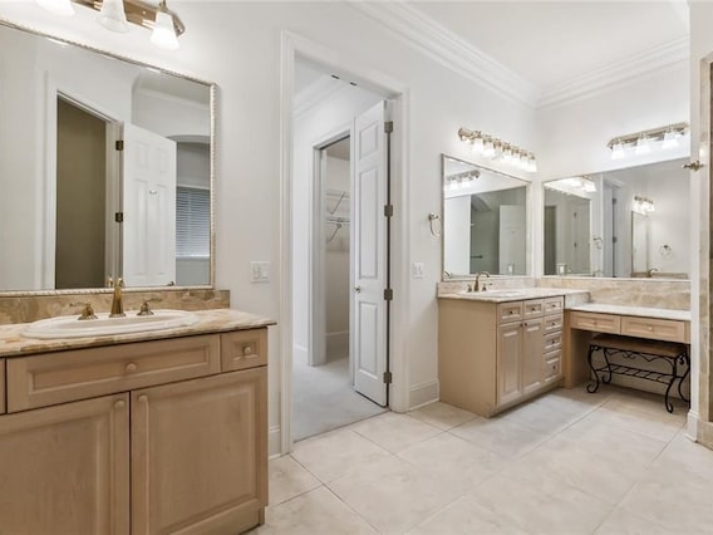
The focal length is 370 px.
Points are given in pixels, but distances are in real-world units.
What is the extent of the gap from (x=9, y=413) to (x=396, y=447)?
72.3 inches

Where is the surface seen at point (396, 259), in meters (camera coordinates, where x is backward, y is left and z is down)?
(-2.82, -0.30, -0.06)

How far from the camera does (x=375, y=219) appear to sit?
3.00m

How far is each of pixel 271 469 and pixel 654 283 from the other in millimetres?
3437

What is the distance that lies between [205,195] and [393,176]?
1436 mm

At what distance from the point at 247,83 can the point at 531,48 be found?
2.49 metres

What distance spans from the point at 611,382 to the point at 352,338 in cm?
244

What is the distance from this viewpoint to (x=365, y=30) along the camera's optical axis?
8.44 feet

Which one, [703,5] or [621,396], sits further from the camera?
[621,396]

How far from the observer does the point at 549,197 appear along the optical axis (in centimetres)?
393

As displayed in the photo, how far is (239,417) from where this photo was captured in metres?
1.50

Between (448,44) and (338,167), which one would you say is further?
(338,167)

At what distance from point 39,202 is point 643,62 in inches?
176

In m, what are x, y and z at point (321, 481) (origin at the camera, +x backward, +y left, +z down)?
(-1.90, 0.18, 1.10)

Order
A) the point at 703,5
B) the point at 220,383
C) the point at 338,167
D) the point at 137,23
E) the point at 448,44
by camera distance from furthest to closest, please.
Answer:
the point at 338,167, the point at 448,44, the point at 703,5, the point at 137,23, the point at 220,383

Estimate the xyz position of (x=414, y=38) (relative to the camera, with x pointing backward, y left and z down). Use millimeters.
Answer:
(-2837, -447, -1757)

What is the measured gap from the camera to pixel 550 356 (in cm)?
312

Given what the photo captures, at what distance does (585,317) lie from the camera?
318 centimetres

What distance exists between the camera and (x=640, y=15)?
2705 mm

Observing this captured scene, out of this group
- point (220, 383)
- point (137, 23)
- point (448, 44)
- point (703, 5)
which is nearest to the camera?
point (220, 383)

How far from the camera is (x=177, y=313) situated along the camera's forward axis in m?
1.70

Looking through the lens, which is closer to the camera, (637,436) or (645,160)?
(637,436)

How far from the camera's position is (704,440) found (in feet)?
7.36
